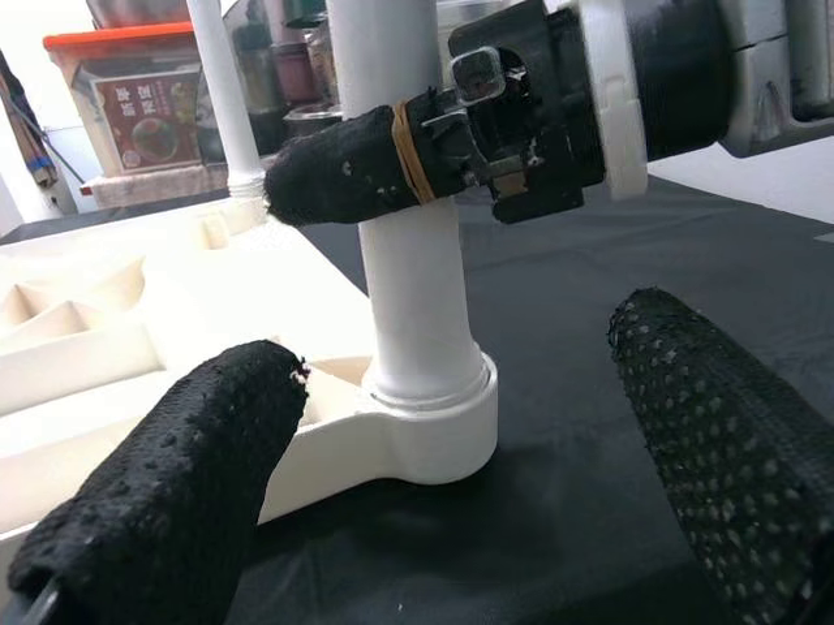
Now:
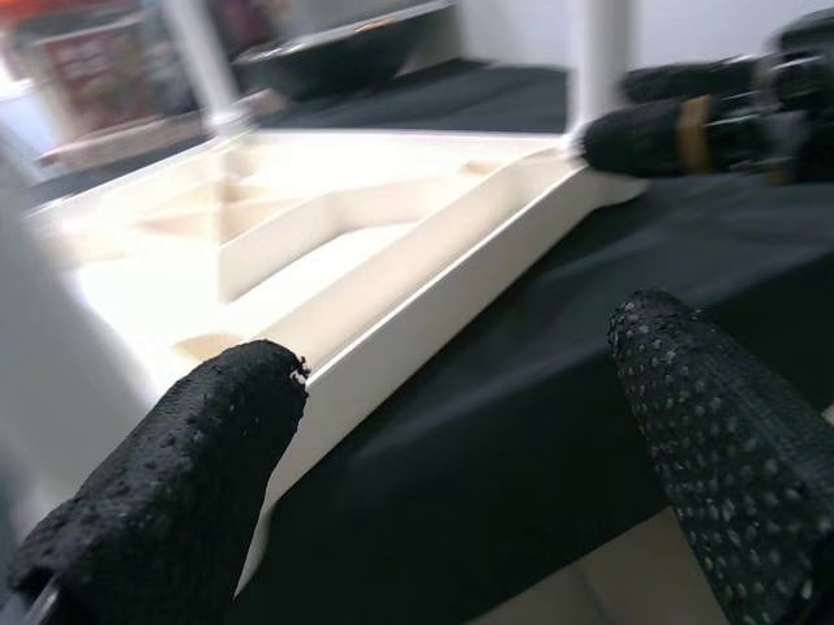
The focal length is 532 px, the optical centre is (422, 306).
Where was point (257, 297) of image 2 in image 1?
hidden
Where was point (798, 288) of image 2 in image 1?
out of view
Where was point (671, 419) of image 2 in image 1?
on the gripper
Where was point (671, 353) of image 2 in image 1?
on the gripper
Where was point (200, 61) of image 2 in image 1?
[235, 120]
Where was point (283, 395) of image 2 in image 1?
on the gripper
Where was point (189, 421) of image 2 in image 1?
on the gripper
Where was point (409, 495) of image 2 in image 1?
out of view
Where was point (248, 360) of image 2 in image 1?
on the gripper
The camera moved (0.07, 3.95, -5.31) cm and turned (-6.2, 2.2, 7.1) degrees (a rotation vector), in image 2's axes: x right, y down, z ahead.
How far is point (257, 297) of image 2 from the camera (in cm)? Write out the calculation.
Same point in image 1: hidden, so can't triangulate
Estimated depth ≈ 31.1 cm
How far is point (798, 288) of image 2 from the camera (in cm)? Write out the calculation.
Same point in image 1: out of view, so can't triangulate
Estimated depth ≈ 23.6 cm
